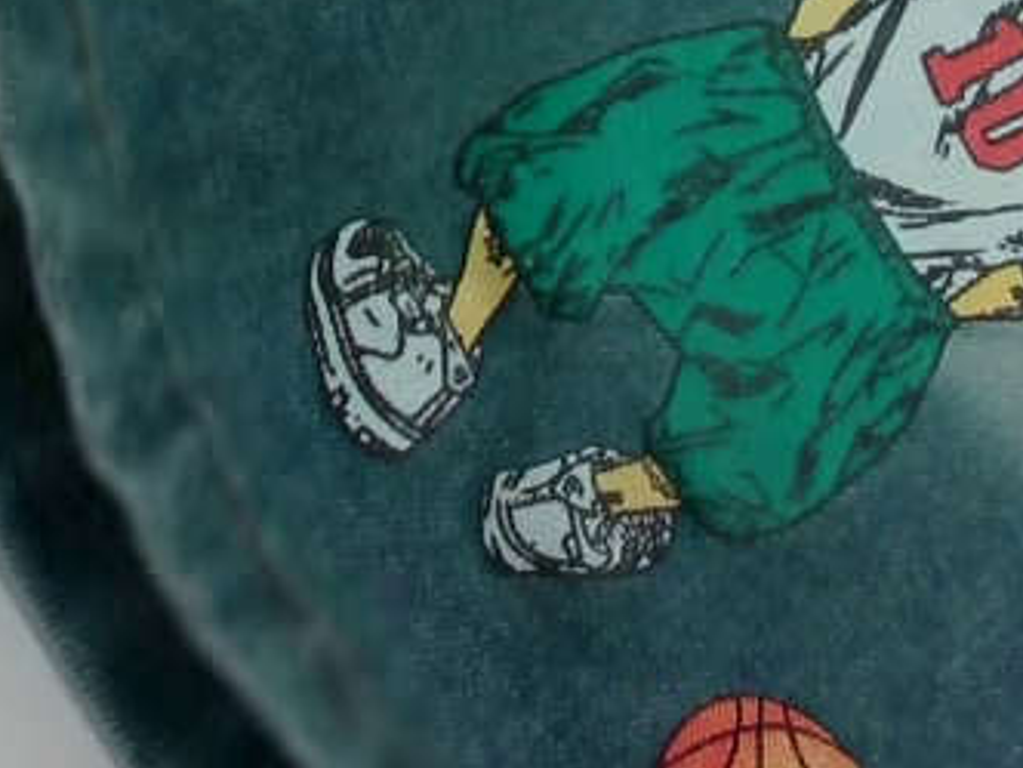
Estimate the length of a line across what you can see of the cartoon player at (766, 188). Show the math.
True size ≈ 5.5 cm
Opposite edges: (662, 44), (919, 398)
Size in the image = sqrt((919 - 662)^2 + (398 - 44)^2) = 437 px
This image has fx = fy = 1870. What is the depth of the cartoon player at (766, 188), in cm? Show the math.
Depth = focal length * true size / size in the image = 1870 * 5.5 / 437 = 23.5 cm
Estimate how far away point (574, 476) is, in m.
0.207
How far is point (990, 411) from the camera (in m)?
0.240
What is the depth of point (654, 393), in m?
0.217
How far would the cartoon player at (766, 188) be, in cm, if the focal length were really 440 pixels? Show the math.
Depth = focal length * true size / size in the image = 440 * 5.5 / 437 = 5.5 cm
